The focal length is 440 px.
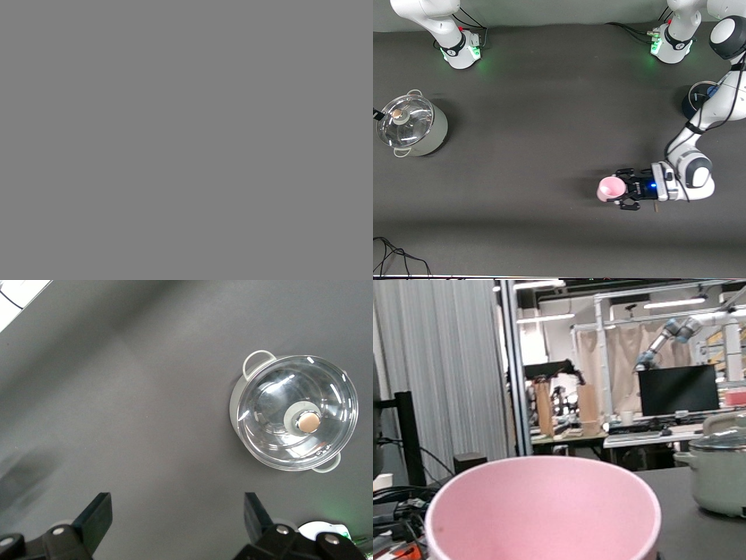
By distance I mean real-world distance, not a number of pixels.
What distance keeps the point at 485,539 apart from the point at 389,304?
9.424ft

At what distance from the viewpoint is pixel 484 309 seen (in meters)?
2.658

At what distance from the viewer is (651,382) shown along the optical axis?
297.9 cm

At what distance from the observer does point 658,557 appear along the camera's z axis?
15.0cm

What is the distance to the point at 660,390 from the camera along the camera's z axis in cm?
297.4

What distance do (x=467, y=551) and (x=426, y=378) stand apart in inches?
106.93

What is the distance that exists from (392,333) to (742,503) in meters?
2.462

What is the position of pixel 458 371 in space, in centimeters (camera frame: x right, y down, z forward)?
(-60.8, -29.5, 269.3)

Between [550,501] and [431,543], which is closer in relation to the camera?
[431,543]

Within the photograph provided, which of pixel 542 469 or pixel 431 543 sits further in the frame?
pixel 542 469

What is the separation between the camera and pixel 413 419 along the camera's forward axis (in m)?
1.098

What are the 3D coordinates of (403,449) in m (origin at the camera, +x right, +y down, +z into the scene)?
(-0.377, 0.072, 1.084)

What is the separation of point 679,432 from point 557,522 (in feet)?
8.519

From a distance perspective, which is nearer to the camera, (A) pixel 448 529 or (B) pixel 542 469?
(A) pixel 448 529

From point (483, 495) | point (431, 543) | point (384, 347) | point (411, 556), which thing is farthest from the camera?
point (384, 347)

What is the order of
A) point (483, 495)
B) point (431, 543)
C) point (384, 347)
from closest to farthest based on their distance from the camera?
point (431, 543) → point (483, 495) → point (384, 347)

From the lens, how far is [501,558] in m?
0.151

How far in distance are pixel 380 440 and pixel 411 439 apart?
0.072 metres

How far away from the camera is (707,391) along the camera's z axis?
2983 mm

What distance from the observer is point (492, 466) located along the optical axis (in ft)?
0.474

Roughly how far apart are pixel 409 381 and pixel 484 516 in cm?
275.9

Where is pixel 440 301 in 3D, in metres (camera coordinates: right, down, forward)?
(-0.715, -0.717, 2.685)

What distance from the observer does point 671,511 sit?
0.937 meters
